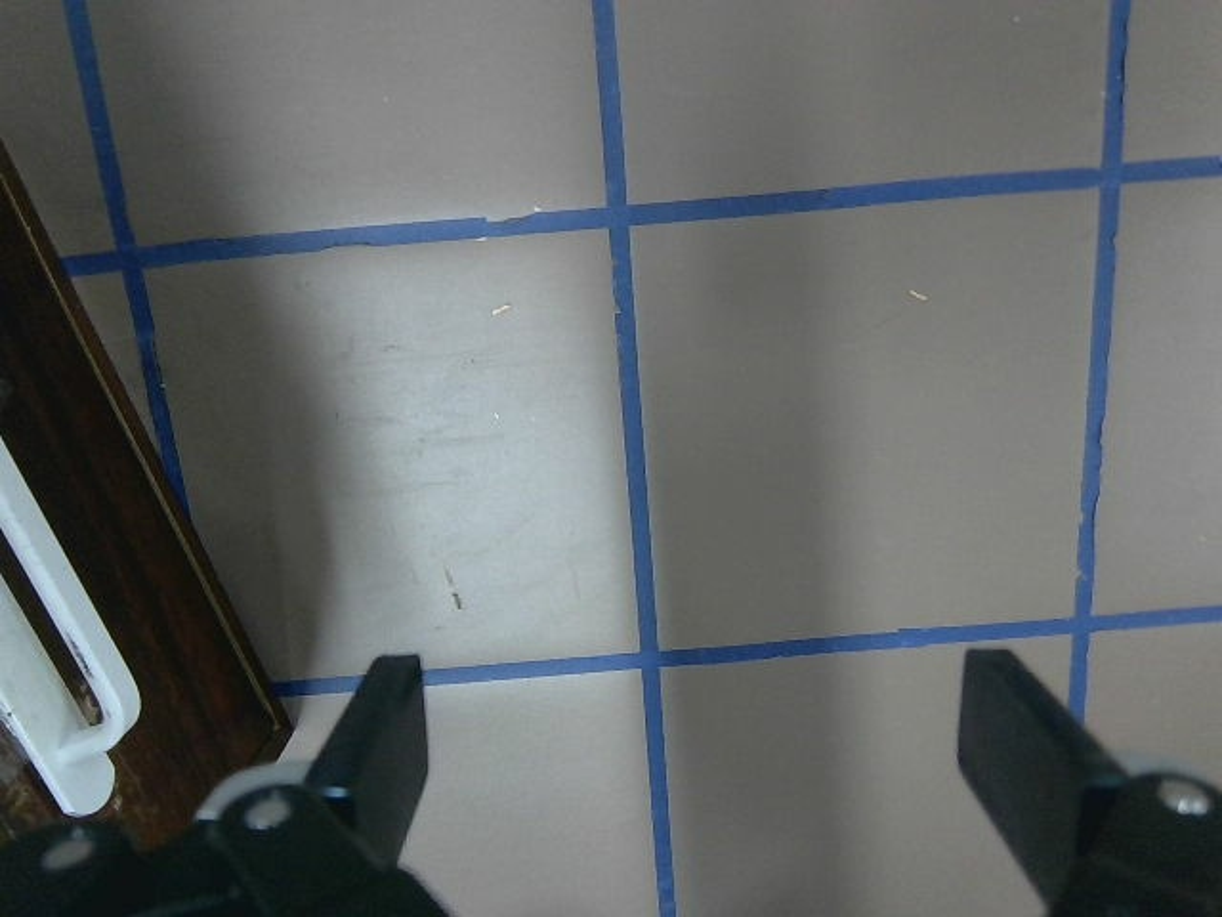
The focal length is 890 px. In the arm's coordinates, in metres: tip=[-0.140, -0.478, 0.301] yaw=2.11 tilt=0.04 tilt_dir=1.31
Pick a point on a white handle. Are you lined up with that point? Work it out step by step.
White handle: at (41, 711)
Going straight down, the gripper lands at: (644, 392)
Gap right in the image ≈ -0.218 m
Gap up in the image ≈ -0.083 m
Image right, in the arm's axes = (cos(yaw), sin(yaw)) = (cos(2.11), sin(2.11)) = (-0.513, 0.858)
Image up, in the arm's axes = (-sin(yaw), cos(yaw)) = (-0.858, -0.513)
Move = gap right * image right + gap up * image up = -0.218 * (-0.513, 0.858) + (-0.083) * (-0.858, -0.513) = (0.183, -0.144) m
Target = tip + move = (-0.140, -0.478) + (0.183, -0.144) = (0.043, -0.622) m
Distance to move = sqrt(0.183^2 + (-0.144)^2) = 0.233 m
Lined up (within 0.02 m)? 0.233 >= 0.02, so no
